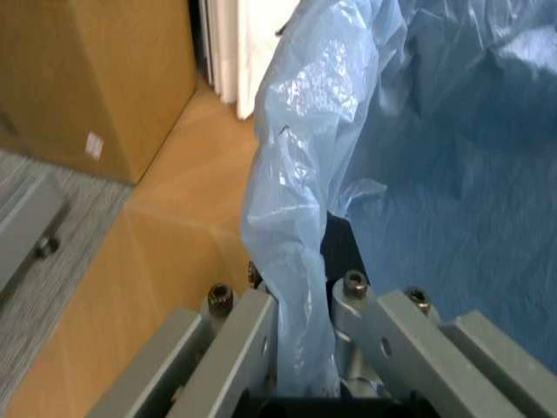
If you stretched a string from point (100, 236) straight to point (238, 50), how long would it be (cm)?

41.8

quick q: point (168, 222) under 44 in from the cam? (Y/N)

Y

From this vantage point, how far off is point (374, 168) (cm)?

20.7

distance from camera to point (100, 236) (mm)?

541

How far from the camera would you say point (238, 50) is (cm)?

65.2

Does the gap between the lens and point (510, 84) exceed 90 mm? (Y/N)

Y

